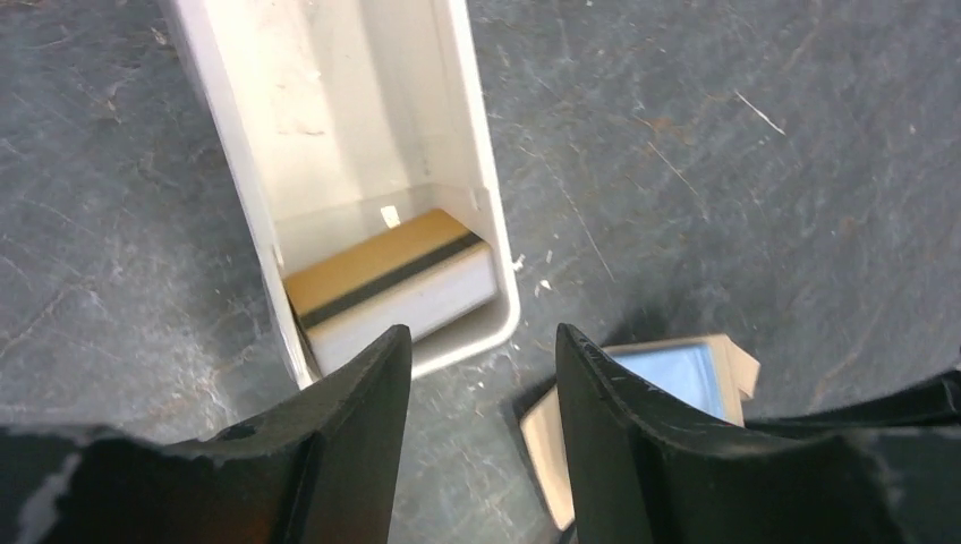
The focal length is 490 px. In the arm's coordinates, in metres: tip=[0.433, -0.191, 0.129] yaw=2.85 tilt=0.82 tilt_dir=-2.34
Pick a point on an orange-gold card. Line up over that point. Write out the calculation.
Orange-gold card: pixel (380, 266)
Spot straight below the gripper: (416, 295)
Offset right in the picture ≈ -0.009 m
Offset up in the picture ≈ 0.010 m
Picture right, in the arm's axes = (cos(yaw), sin(yaw)) = (cos(2.85), sin(2.85)) = (-0.958, 0.287)
Picture up, in the arm's axes = (-sin(yaw), cos(yaw)) = (-0.287, -0.958)
Move = offset right × picture right + offset up × picture up = -0.009 × (-0.958, 0.287) + 0.010 × (-0.287, -0.958) = (0.006, -0.012) m
New position = tip + move = (0.433, -0.191) + (0.006, -0.012) = (0.439, -0.203) m
Length of the move = √(0.006² + (-0.012)²) = 0.013 m
Lined up before the move (within 0.02 m)? 0.013 < 0.02, so yes
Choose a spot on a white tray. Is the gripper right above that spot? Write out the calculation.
White tray: pixel (476, 136)
Spot straight below the gripper: (416, 295)
Offset right in the picture ≈ 0.023 m
Offset up in the picture ≈ 0.064 m
Picture right, in the arm's axes = (cos(yaw), sin(yaw)) = (cos(2.85), sin(2.85)) = (-0.958, 0.287)
Picture up, in the arm's axes = (-sin(yaw), cos(yaw)) = (-0.287, -0.958)
Move = offset right × picture right + offset up × picture up = 0.023 × (-0.958, 0.287) + 0.064 × (-0.287, -0.958) = (-0.040, -0.055) m
New position = tip + move = (0.433, -0.191) + (-0.040, -0.055) = (0.393, -0.246) m
Length of the move = √((-0.040)² + (-0.055)²) = 0.068 m
Lined up (within 0.02 m)? 0.068 ≥ 0.02, so no
